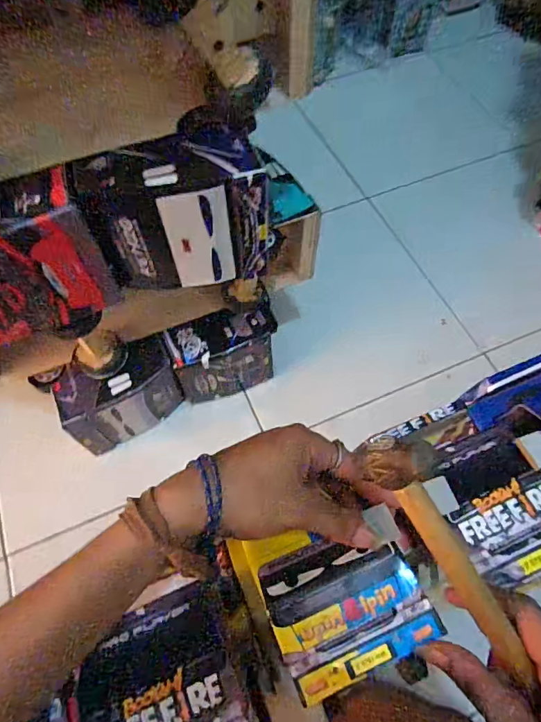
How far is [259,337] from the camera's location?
0.621 metres

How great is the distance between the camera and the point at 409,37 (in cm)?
107.6

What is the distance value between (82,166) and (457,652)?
437 mm

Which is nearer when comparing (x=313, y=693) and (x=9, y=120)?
(x=313, y=693)

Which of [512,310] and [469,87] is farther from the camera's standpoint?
[469,87]

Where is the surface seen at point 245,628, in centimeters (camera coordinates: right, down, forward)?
(-1.6, 17.4, 28.4)

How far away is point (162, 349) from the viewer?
1.966ft

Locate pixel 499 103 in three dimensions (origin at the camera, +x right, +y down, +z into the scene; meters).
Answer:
(0.582, -0.657, 1.123)

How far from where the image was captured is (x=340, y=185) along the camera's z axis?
35.95 inches

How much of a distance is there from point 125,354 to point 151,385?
0.055 meters

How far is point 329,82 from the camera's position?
1.123 meters

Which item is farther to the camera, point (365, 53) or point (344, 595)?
point (365, 53)

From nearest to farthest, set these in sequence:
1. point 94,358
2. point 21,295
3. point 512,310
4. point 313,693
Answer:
point 313,693, point 21,295, point 94,358, point 512,310

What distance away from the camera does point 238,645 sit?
0.279m

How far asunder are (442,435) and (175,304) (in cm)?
37.3

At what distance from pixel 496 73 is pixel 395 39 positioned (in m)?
0.267

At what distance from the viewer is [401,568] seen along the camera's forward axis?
29.7 cm

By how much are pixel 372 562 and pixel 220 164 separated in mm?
335

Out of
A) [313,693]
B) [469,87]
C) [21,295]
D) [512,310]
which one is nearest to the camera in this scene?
[313,693]

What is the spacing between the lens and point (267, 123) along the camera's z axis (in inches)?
38.30

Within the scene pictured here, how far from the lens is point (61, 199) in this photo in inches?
14.05

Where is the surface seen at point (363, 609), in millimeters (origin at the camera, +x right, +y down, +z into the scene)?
(60, 161, 285)

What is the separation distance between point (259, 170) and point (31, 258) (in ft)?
0.678
